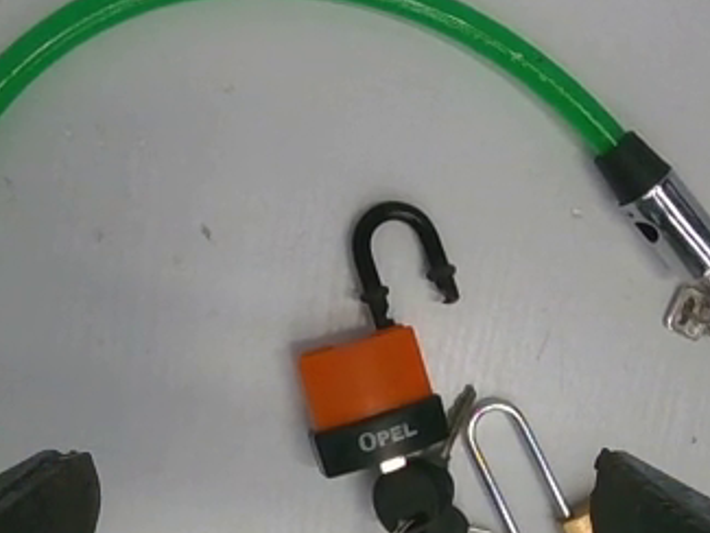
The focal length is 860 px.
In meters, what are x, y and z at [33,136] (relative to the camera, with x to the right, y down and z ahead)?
(-0.104, -0.042, 0.281)

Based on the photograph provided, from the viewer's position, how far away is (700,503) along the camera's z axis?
0.366ft

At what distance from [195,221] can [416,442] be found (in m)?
0.10

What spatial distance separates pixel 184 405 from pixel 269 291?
0.160 ft

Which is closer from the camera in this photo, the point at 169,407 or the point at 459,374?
the point at 169,407

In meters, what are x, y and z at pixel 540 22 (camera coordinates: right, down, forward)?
(0.066, -0.086, 0.319)

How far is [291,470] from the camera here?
0.30m

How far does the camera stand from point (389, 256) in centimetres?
30.6

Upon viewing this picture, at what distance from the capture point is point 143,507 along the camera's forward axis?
0.937ft

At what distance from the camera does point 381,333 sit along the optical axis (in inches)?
11.38

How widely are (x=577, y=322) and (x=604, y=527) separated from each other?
0.624 feet

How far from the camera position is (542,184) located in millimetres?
319

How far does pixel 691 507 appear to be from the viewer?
4.31 inches

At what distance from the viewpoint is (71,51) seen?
283mm

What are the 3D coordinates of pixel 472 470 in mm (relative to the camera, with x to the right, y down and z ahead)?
(44, 76, 312)

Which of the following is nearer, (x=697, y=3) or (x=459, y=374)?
(x=459, y=374)

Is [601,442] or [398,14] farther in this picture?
[601,442]

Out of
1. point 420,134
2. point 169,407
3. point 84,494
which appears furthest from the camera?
point 420,134

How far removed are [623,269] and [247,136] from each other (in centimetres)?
14.8

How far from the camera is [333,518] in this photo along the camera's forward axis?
0.984 ft

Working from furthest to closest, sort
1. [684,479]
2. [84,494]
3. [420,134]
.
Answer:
1. [684,479]
2. [420,134]
3. [84,494]

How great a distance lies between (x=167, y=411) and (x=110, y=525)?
4.4cm

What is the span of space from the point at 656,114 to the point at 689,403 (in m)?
0.11
